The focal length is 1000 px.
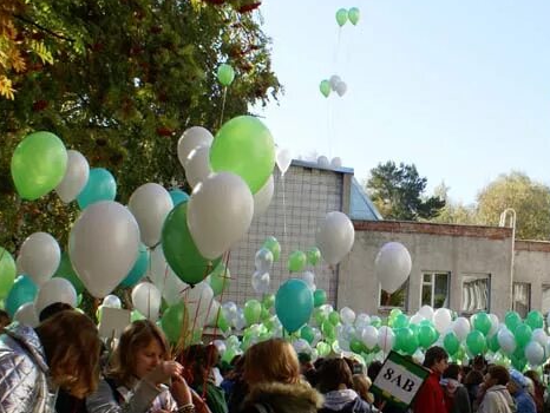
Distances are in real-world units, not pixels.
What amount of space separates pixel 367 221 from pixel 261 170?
23.3 meters

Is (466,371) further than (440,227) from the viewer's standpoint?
No

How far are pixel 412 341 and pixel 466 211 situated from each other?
2230 inches

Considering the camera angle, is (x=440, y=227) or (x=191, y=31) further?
(x=440, y=227)

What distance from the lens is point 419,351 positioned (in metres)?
17.9

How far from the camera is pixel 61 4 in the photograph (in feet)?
33.6

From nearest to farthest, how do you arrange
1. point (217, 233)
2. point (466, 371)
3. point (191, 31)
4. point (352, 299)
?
point (217, 233), point (191, 31), point (466, 371), point (352, 299)

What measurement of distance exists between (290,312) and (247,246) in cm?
1983

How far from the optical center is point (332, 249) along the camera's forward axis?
39.3 feet

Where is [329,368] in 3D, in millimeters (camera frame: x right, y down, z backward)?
(405, 1204, -7356)

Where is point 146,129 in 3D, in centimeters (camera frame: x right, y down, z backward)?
(-148, -90, -1210)

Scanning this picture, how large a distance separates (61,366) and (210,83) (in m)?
13.1

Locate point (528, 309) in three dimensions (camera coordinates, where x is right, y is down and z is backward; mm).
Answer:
(8405, 3418, -32402)

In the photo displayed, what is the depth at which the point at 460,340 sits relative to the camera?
713 inches

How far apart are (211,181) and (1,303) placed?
436 cm

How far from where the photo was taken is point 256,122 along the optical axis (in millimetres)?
7450

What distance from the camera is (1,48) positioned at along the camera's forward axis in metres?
6.02

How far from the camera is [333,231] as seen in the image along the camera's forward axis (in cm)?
1193

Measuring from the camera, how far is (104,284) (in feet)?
26.1

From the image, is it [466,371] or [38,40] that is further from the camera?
[466,371]

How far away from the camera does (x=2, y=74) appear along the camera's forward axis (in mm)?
6891

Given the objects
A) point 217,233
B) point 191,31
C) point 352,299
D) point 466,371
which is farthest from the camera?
point 352,299

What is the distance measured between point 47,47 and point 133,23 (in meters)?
1.99
